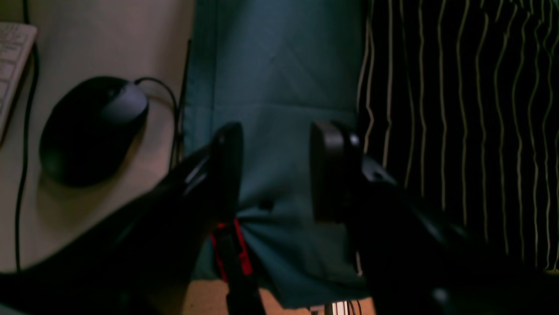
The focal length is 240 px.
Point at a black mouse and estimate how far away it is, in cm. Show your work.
Location: (96, 121)
Edges: (60, 182), (120, 78)
Span in pixels = sqrt((120 - 60)**2 + (182 - 78)**2) = 120 px
Real span ~ 10.7 cm
Depth = focal length * real span / span in pixels = 240 * 10.7 / 120 = 21.4 cm
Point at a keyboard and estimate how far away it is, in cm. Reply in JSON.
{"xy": [18, 34], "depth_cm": 21.5}
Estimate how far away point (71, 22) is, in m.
0.24
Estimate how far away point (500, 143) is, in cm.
28.6
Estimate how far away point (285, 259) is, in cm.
23.6
